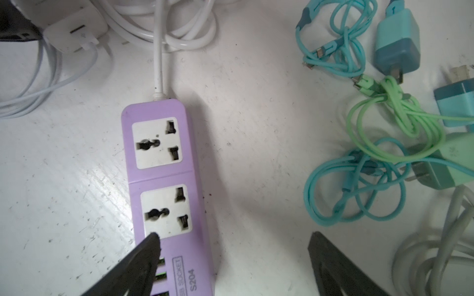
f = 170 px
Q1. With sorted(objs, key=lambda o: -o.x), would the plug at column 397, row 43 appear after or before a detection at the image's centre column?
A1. before

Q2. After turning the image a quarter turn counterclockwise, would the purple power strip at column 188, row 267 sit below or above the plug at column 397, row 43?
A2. below

